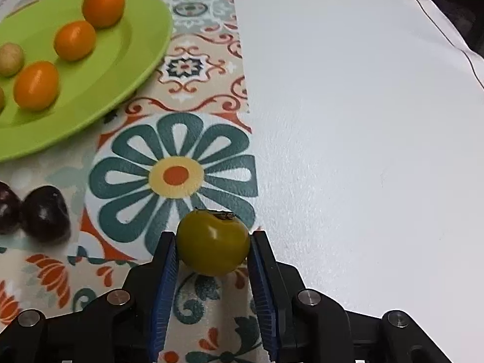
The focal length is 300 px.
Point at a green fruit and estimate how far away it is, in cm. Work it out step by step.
Position in the image: (212, 240)
Endpoints: (176, 240), (249, 246)
Size in pixels = sqrt((249 - 176)^2 + (246 - 240)^2) = 73 px
True size ≈ 2.8 cm
Depth = focal length * true size / size in pixels = 300 * 2.8 / 73 = 11.5 cm
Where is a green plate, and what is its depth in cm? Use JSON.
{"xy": [130, 49], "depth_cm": 20.7}
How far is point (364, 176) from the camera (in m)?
0.163
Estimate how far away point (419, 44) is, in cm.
24.9
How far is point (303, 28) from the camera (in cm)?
24.8
